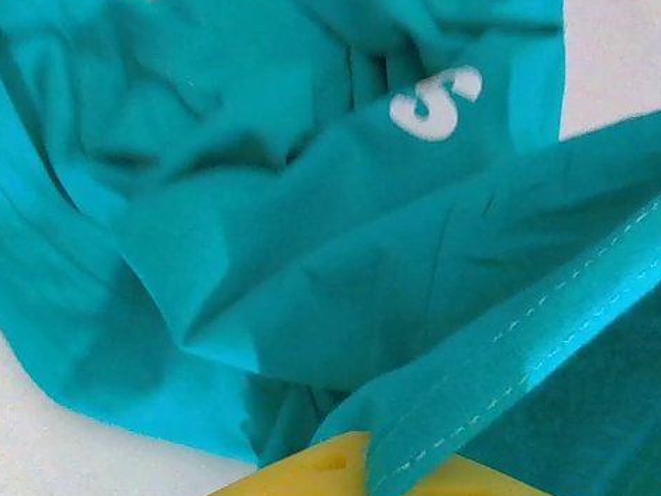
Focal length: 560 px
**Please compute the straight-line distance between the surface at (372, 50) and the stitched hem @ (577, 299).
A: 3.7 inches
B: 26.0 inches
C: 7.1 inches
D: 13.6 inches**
C

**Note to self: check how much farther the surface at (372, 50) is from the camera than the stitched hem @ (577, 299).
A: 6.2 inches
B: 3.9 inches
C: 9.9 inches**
A

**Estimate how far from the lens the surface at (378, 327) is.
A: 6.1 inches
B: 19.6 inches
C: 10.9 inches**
A

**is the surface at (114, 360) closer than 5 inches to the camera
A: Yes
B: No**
B

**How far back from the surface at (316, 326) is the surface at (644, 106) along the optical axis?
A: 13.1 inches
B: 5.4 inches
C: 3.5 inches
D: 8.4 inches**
D

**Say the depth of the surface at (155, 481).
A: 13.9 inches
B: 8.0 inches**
B

